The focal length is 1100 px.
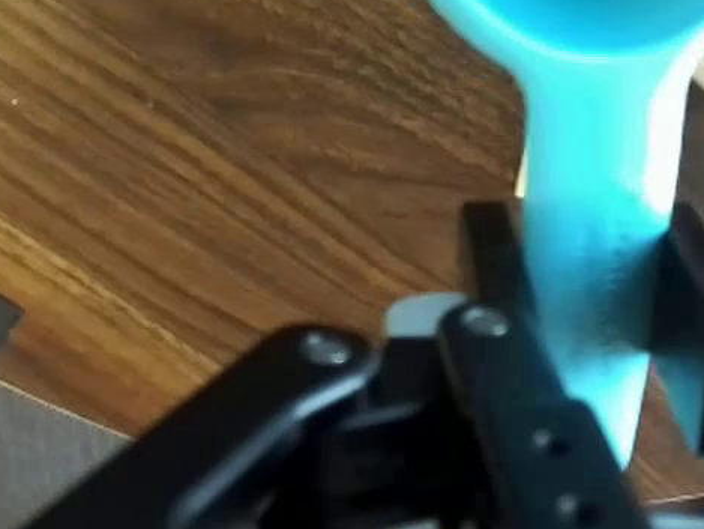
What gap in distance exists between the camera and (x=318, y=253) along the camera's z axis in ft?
1.161

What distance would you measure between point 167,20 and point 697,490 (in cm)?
27.0

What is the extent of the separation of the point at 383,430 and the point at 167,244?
0.760 ft

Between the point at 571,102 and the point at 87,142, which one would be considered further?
the point at 87,142

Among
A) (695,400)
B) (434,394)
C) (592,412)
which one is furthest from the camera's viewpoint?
(695,400)

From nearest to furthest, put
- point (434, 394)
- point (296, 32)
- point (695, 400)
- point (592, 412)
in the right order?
point (592, 412)
point (434, 394)
point (695, 400)
point (296, 32)

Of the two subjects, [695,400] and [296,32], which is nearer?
[695,400]

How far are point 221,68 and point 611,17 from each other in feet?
0.615

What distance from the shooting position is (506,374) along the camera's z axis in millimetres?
117

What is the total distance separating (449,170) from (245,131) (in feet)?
0.219

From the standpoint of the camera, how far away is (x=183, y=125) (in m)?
0.327

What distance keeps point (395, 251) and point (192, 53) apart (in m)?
0.093

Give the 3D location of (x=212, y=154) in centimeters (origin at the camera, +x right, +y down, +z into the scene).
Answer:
(-4.2, -3.4, 33.3)

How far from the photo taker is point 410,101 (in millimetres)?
338

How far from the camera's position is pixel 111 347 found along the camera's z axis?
1.162 ft

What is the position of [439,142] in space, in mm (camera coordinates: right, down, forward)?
(28, -39, 345)

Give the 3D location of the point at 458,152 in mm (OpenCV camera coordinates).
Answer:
(34, -36, 348)

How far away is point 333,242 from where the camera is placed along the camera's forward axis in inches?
13.90

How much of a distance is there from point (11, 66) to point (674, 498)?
29.0 cm

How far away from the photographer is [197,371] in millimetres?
364

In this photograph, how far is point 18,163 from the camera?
32.3 centimetres

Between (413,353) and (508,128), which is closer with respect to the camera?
(413,353)

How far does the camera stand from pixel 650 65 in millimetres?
147
